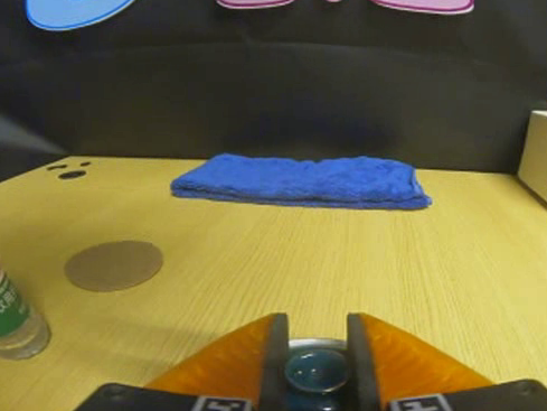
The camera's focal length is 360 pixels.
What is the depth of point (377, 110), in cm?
59.8
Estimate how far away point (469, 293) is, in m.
0.285
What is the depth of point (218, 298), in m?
0.281
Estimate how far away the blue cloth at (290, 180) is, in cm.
55.8
